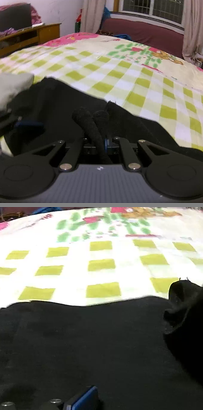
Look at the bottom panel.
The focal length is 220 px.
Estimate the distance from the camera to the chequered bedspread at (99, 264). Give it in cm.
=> 46.0
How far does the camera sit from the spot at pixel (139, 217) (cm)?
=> 84.2
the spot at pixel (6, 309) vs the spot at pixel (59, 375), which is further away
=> spot at pixel (6, 309)
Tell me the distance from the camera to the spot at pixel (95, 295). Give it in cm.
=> 35.0
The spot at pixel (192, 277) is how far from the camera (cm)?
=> 38.8
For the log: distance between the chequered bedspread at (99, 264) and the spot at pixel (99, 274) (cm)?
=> 4.8
